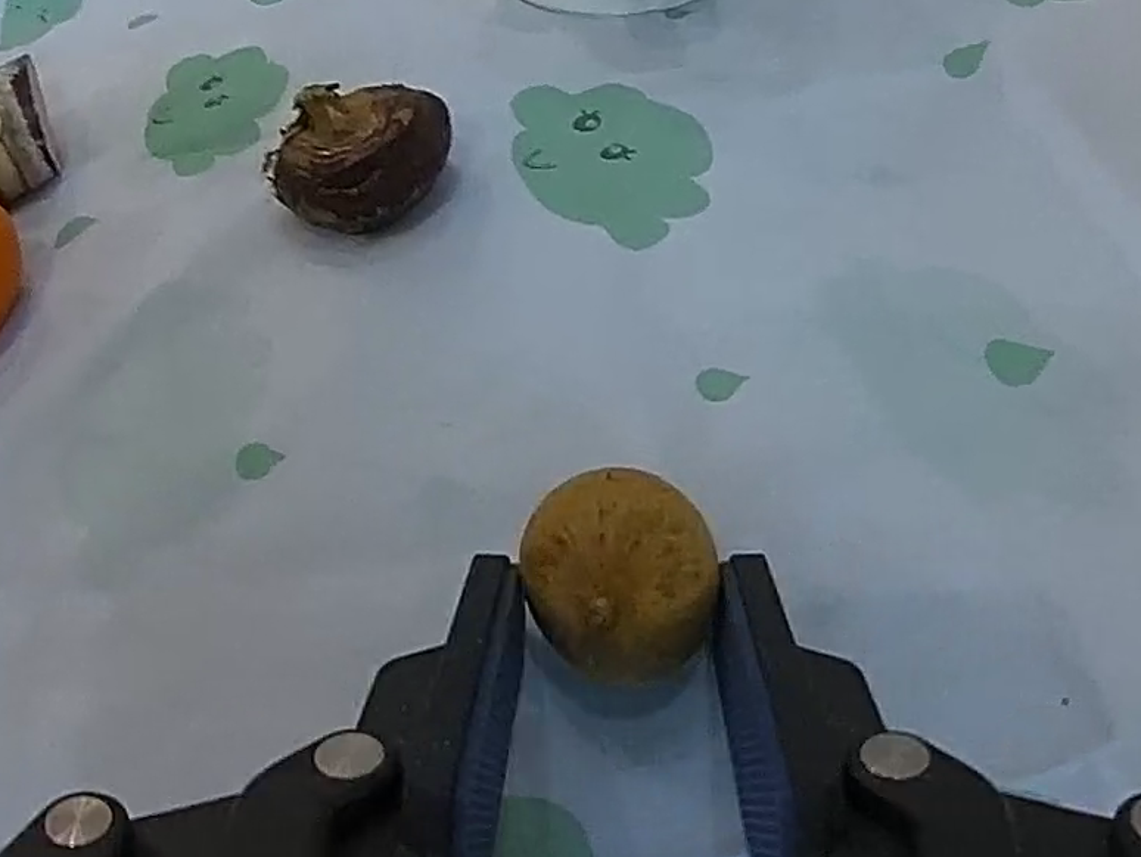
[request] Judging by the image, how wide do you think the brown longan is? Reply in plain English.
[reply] The width of the brown longan is 1 in.
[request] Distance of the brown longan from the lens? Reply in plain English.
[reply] Relative to the camera, the brown longan sits at a depth of 4 in.
